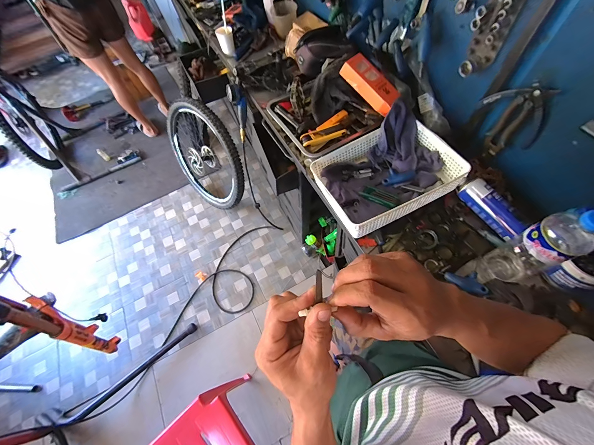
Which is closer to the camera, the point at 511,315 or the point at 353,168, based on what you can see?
the point at 511,315

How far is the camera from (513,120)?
57.4cm

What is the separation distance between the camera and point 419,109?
2.622ft

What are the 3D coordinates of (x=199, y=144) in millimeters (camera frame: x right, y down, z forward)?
(-632, -507, 1648)

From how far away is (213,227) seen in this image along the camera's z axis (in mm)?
1718

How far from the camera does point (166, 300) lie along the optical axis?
1.523 meters

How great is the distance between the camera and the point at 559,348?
0.309m

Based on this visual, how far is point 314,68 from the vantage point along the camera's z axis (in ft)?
2.955

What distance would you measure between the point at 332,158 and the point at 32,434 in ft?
5.309

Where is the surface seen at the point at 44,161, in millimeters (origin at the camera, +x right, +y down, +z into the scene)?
(-1840, -441, 1849)

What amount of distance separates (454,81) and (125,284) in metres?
1.915

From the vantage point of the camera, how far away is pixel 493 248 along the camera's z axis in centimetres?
62.6

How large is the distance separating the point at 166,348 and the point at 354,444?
52.60 inches

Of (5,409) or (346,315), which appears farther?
(5,409)

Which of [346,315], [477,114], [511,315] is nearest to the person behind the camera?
[346,315]

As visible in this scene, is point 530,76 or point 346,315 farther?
point 530,76

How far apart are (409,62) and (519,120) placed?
0.333 meters

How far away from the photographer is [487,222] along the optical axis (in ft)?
2.080

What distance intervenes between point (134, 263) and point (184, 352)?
0.688m

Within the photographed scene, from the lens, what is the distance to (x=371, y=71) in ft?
2.282

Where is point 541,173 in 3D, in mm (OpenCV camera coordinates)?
(566, -112, 588)

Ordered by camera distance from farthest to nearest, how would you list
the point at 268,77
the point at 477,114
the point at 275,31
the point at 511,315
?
the point at 275,31 > the point at 268,77 > the point at 477,114 > the point at 511,315

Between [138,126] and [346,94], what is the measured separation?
83.02 inches
